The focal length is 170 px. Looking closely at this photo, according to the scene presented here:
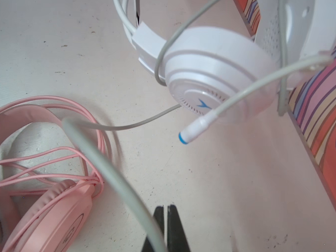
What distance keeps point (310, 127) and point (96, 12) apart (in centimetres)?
57.6

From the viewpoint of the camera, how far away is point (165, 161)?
1.053 ft

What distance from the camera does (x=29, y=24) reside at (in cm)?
32.0

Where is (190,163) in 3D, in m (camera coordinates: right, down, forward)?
(0.043, 0.068, 0.332)

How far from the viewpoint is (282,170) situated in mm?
380

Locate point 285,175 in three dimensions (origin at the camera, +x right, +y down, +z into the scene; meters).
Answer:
(0.262, 0.102, 0.379)

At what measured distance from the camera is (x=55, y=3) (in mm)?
343

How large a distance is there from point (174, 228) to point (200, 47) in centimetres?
10.2

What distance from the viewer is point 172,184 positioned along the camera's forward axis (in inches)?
12.38

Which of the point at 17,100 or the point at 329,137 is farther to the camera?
the point at 329,137

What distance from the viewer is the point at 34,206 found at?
0.184m

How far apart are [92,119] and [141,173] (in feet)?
0.401

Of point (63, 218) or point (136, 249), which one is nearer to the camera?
point (63, 218)

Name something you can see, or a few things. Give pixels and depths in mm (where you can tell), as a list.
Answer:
- white ear cup (216,74): 113 mm
- grey-white cable (113,176)
- pink headphones (15,203): 252 mm

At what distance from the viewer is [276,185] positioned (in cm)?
36.7

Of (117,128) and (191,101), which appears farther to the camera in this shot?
(117,128)

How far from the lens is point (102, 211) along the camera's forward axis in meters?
0.277

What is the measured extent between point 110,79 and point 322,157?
531 mm
